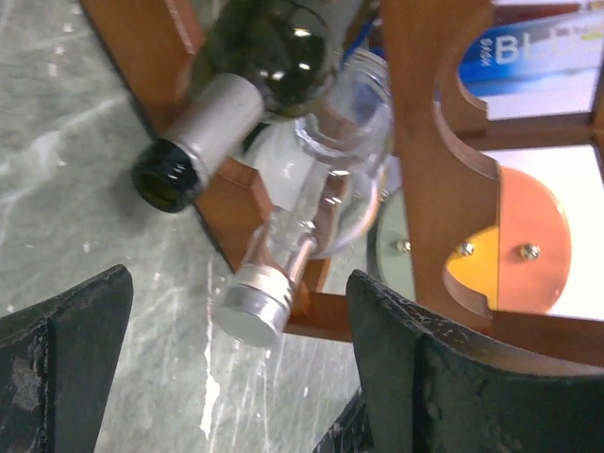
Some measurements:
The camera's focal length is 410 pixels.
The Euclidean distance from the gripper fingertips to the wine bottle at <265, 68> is 0.106 meters.
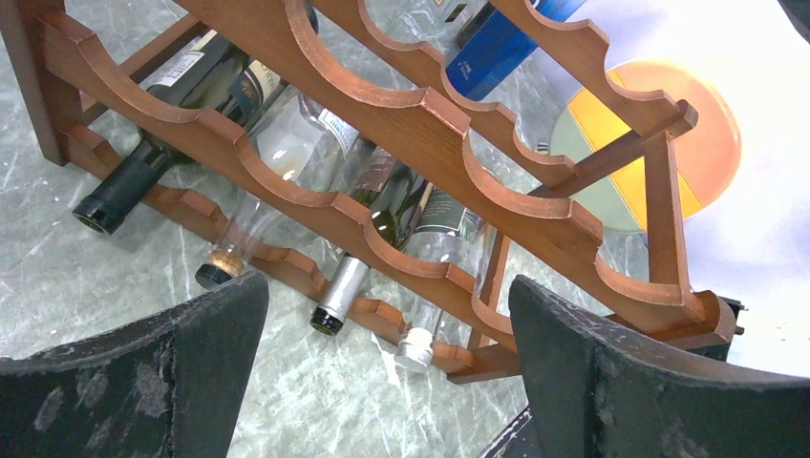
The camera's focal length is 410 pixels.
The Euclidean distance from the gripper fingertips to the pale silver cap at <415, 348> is 0.239 meters.
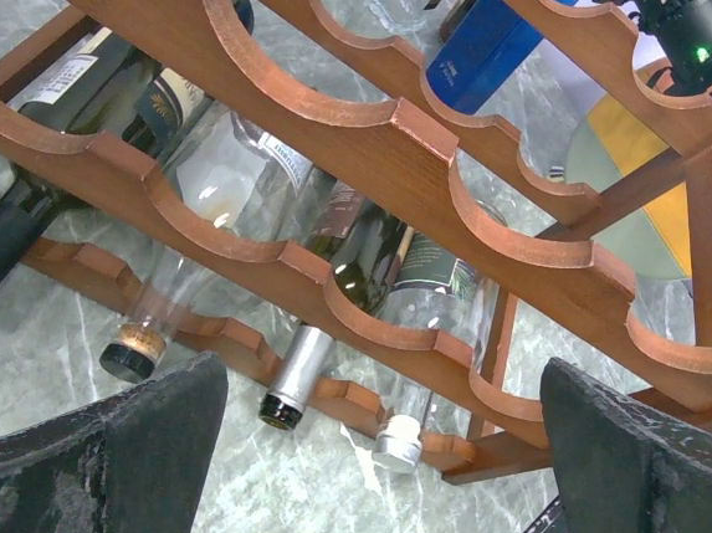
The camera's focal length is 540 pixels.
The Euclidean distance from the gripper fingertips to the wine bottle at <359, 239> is 0.254 meters.
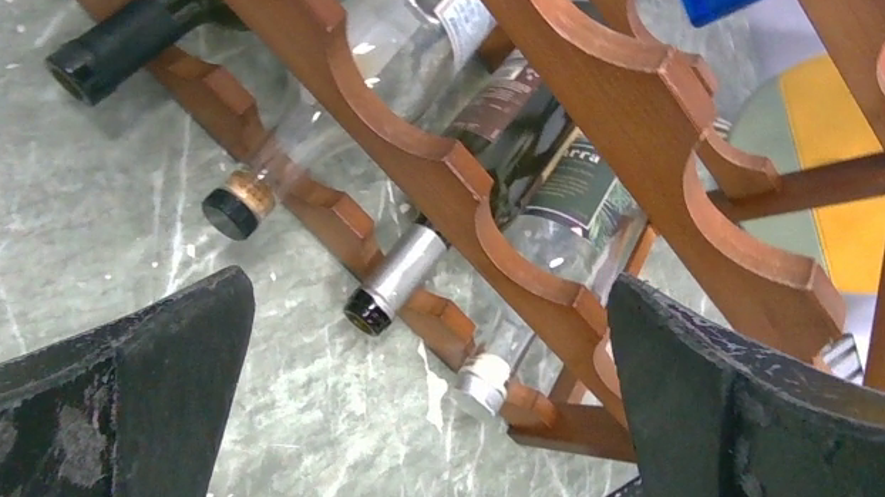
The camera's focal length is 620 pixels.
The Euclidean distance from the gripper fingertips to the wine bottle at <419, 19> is 0.246 meters.
